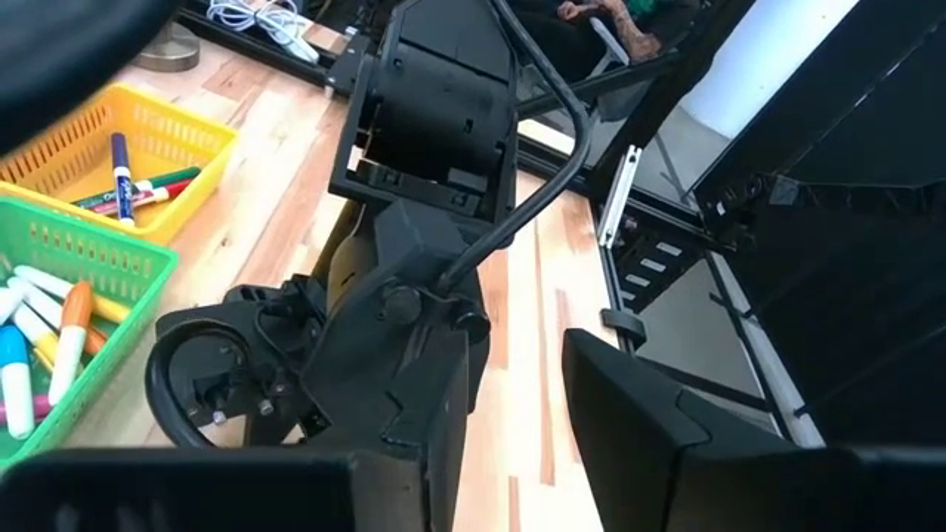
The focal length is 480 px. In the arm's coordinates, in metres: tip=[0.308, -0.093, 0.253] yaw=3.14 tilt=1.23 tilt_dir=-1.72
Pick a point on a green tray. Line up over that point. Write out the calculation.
Green tray: pixel (50, 243)
Where the gripper would land: below the image
Offset right in the image ≈ -0.236 m
Offset up in the image ≈ 0.182 m
Image right, in the arm's axes = (cos(yaw), sin(yaw)) = (cos(3.14), sin(3.14)) = (-1.000, 0.002)
Image up, in the arm's axes = (-sin(yaw), cos(yaw)) = (-0.002, -1.000)
Move = offset right * image right + offset up * image up = -0.236 * (-1.000, 0.002) + 0.182 * (-0.002, -1.000) = (0.236, -0.182) m
Goal = tip + move = (0.308, -0.093) + (0.236, -0.182) = (0.544, -0.275) m
Length of the move = sqrt(0.236^2 + (-0.182)^2) = 0.298 m
Lined up to begin with (within 0.02 m)? 0.298 >= 0.02, so no
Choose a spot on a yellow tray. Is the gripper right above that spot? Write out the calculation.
Yellow tray: pixel (56, 170)
Where the gripper would land: below the image
Offset right in the image ≈ -0.280 m
Offset up in the image ≈ 0.262 m
Image right, in the arm's axes = (cos(yaw), sin(yaw)) = (cos(3.14), sin(3.14)) = (-1.000, 0.002)
Image up, in the arm's axes = (-sin(yaw), cos(yaw)) = (-0.002, -1.000)
Move = offset right * image right + offset up * image up = -0.280 * (-1.000, 0.002) + 0.262 * (-0.002, -1.000) = (0.279, -0.263) m
Goal = tip + move = (0.308, -0.093) + (0.279, -0.263) = (0.587, -0.356) m
Length of the move = sqrt(0.279^2 + (-0.263)^2) = 0.383 m
Lined up (within 0.02 m)? 0.383 >= 0.02, so no
